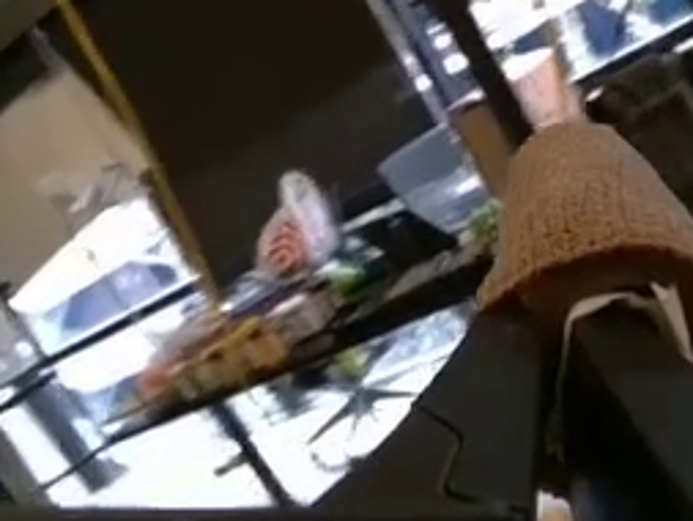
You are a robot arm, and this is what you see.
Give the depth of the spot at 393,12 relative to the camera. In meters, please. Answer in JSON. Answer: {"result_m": 3.34}
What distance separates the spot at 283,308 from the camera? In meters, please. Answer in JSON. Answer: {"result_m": 2.59}
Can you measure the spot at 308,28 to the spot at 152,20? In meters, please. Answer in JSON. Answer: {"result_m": 0.69}
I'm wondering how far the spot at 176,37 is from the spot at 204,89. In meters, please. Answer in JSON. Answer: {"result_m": 0.24}
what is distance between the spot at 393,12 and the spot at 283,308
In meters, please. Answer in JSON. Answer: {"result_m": 1.36}
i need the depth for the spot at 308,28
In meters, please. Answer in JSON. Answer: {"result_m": 3.46}
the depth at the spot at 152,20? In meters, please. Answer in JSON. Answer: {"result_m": 3.69}
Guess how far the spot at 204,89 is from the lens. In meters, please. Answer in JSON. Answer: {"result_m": 3.70}
